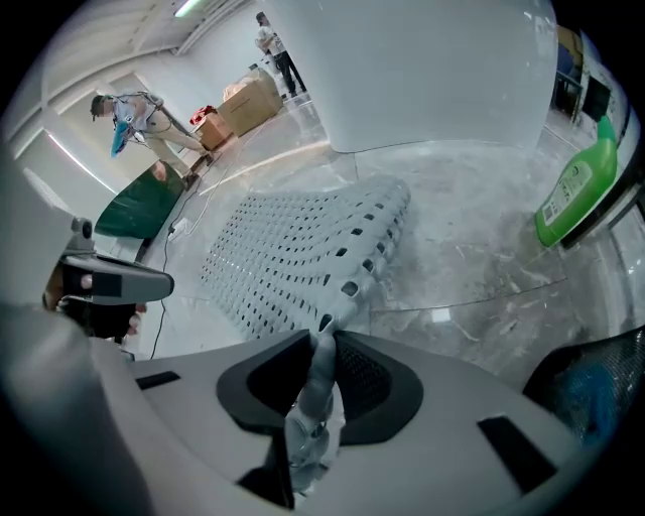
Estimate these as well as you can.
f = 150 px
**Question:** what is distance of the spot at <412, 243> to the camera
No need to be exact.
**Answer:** Approximately 9 in.

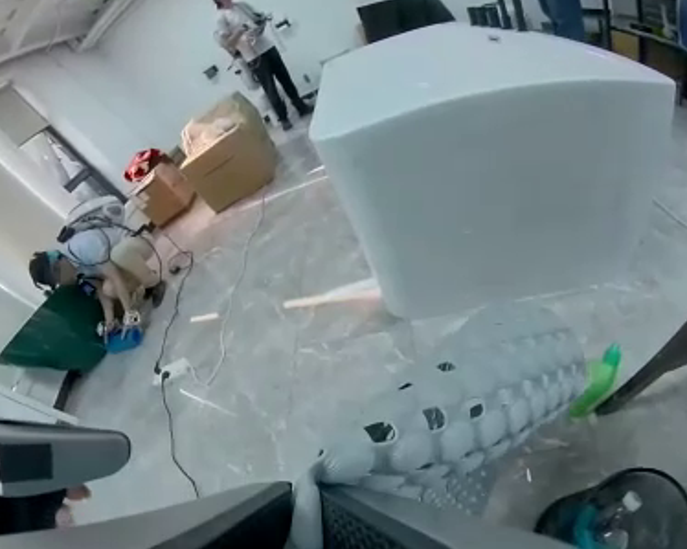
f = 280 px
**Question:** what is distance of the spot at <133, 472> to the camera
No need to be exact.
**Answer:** Approximately 30 in.

